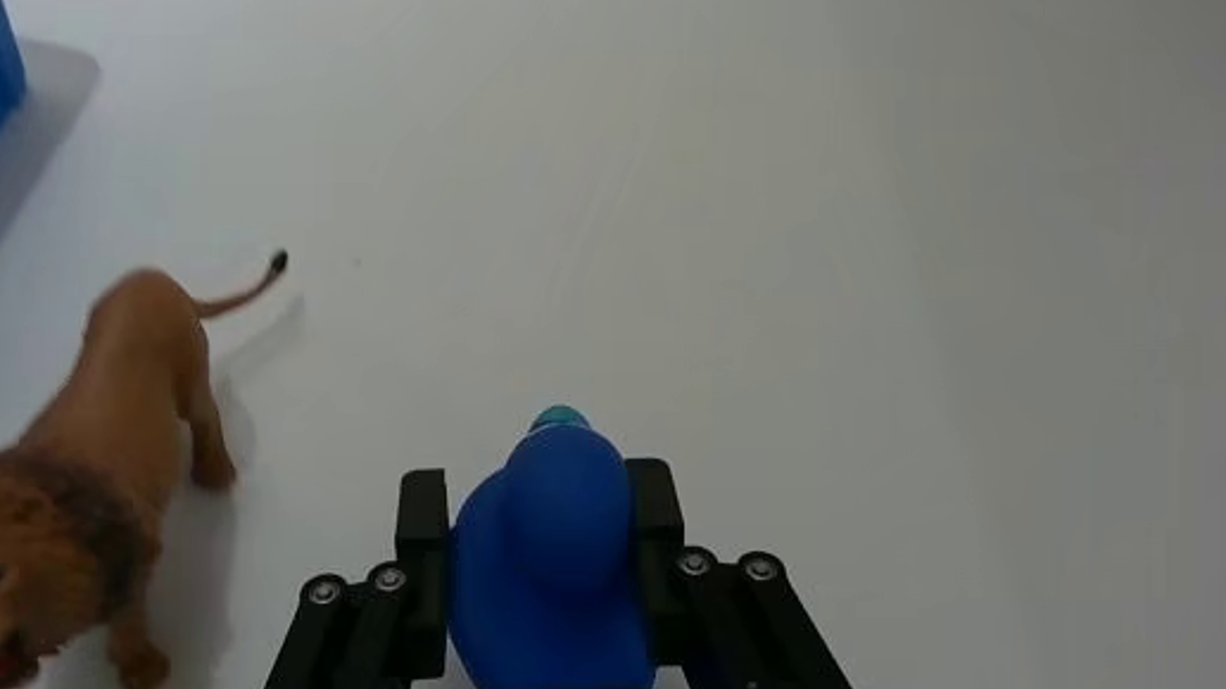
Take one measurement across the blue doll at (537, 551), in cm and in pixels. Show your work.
Real span: about 3.0 cm
Endpoints: (452, 554), (628, 549)
Span in pixels = sqrt((628 - 452)^2 + (554 - 549)^2) = 176 px
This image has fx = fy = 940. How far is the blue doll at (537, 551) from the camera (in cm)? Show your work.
Distance from the camera = focal length * real span / span in pixels = 940 * 3.0 / 176 = 16.0 cm
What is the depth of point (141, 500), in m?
0.156
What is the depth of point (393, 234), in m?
0.268
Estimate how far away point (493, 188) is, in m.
0.284
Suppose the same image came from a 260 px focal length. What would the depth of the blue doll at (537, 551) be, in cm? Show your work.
Distance from the camera = focal length * real span / span in pixels = 260 * 3.0 / 176 = 4.4 cm
